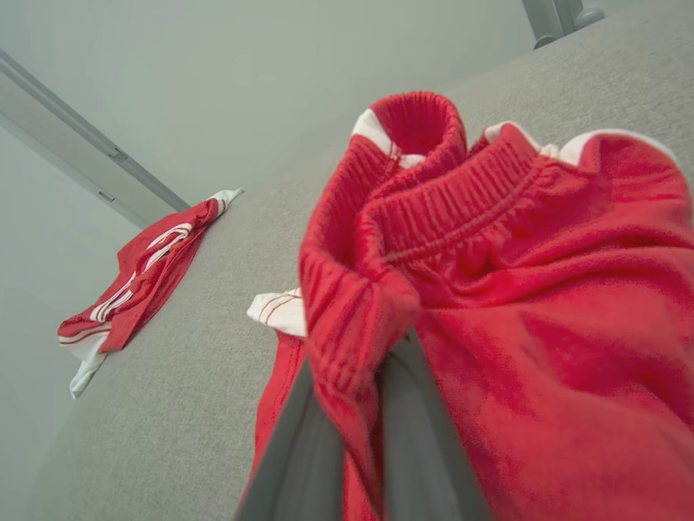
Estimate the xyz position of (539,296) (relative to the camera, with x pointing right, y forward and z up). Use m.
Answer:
(0.056, 0.110, -0.010)

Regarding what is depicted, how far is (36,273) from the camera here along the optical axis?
830mm

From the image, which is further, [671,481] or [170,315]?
[170,315]

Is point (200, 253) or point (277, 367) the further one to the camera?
point (200, 253)

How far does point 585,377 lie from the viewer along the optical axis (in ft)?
0.33

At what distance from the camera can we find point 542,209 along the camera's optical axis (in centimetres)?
11.4

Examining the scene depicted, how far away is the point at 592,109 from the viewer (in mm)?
215

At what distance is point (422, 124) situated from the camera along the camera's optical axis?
0.408ft

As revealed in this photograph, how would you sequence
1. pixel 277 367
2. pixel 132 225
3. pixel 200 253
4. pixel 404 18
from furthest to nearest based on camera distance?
pixel 132 225 → pixel 404 18 → pixel 200 253 → pixel 277 367

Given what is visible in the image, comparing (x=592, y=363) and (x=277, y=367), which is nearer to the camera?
(x=592, y=363)

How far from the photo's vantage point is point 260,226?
0.41m

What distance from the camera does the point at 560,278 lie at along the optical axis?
0.356 ft

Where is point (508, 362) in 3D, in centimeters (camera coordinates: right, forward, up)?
(4.0, 9.5, -2.5)

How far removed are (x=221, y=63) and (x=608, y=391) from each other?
818 millimetres

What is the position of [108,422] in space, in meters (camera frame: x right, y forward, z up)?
(-0.232, 0.370, -0.157)

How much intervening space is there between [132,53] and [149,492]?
0.81 m

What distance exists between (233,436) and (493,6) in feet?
2.12

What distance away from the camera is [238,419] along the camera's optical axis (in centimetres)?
24.7

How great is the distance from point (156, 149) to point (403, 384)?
1064 millimetres

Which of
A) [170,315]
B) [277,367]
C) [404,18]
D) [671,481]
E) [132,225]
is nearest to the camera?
[671,481]

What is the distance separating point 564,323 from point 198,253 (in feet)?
1.53

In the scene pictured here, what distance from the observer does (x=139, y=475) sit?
0.29 metres

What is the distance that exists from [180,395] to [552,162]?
0.31 meters
